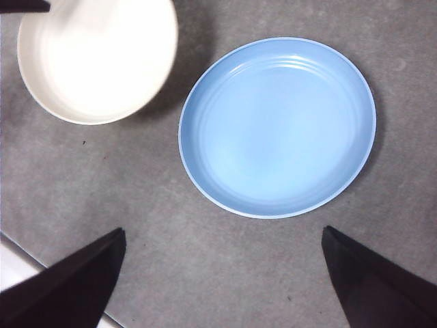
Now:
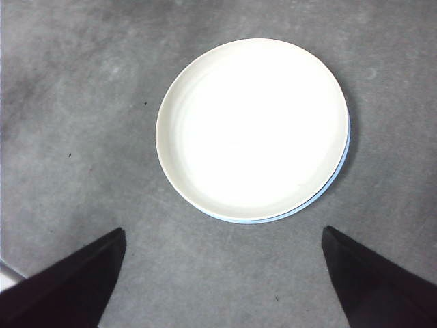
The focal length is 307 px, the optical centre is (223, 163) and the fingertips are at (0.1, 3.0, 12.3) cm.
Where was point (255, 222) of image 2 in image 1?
[269, 217]
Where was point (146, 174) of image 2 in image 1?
[159, 164]
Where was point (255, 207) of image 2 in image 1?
[272, 202]
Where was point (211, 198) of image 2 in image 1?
[225, 191]
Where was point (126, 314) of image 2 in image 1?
[136, 304]
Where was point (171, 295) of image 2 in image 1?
[182, 288]
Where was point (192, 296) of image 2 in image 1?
[202, 291]
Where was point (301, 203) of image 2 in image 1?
[318, 201]
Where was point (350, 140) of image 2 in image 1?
[374, 137]
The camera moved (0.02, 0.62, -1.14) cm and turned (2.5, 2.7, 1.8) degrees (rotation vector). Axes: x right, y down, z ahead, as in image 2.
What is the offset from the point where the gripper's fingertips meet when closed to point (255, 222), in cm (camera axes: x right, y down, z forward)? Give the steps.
Match in image 1: (269, 217)
Lens distortion: small
Without the rotation = (269, 217) rotated by (-2.5, -2.7, -1.8) degrees = (257, 229)
Parallax in y = 229 - 222 = 7 px, too small to triangulate
Estimated depth ≈ 30.9 cm
Right of the camera = (x - centre x) × depth / focal length = (255 - 223) × 30.9 / 307 = 3.2 cm
Down from the camera = (y - centre y) × depth / focal length = (222 - 163) × 30.9 / 307 = 5.9 cm
Offset = (right, down, depth) - fingertips = (3.2, 5.9, 30.9) - (0.1, 3.0, 12.3) = (3.1, 2.9, 18.6) cm
Is that point where the fingertips would close? no
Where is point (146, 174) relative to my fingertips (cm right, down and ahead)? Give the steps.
Match in image 1: (159, 164)
Lens distortion: small
Without the rotation = (159, 164) rotated by (-2.5, -2.7, -1.8) degrees = (144, 180)
Parallax in y = 180 - 174 = 6 px, too small to triangulate
Estimated depth ≈ 37.2 cm
Right of the camera = (x - centre x) × depth / focal length = (146 - 223) × 37.2 / 307 = -9.3 cm
Down from the camera = (y - centre y) × depth / focal length = (174 - 163) × 37.2 / 307 = 1.3 cm
Offset = (right, down, depth) - fingertips = (-9.3, 1.3, 37.2) - (0.1, 3.0, 12.3) = (-9.4, -1.7, 24.9) cm
Is that point where the fingertips would close? no
